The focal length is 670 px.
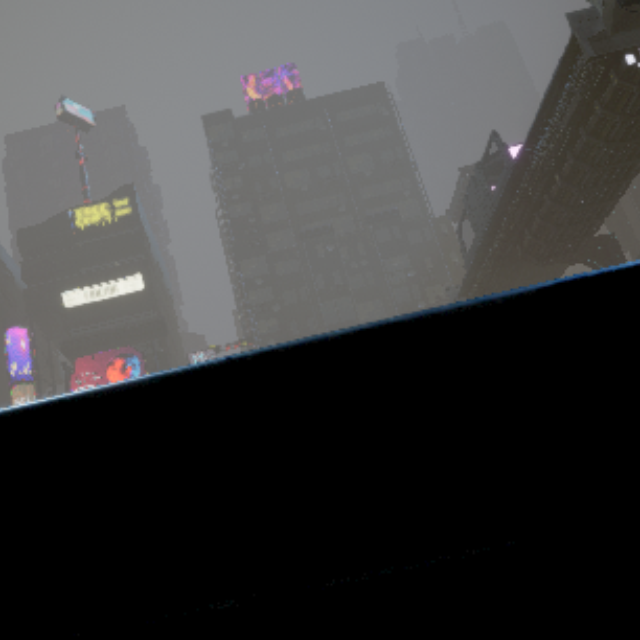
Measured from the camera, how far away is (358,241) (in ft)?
207

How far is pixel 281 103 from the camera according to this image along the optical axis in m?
71.9

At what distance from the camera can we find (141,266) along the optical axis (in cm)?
6121

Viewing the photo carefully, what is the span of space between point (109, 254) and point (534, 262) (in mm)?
40578

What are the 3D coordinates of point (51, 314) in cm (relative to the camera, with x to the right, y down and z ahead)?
(-2525, -50, 6069)

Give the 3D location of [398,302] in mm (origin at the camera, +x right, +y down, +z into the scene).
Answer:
(6298, -1156, 58996)

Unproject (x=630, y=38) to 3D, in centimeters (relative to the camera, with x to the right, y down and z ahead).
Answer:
(945, -851, 2430)

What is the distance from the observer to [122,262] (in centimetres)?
6288

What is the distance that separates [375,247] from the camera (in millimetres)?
61139

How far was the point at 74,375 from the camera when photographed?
54734 millimetres

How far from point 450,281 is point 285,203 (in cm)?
1671

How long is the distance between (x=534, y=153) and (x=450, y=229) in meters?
34.1

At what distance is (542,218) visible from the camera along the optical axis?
31.9 meters

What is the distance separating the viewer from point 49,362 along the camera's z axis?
2439 inches

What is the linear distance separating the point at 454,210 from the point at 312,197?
16.1 metres

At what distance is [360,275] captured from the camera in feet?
203
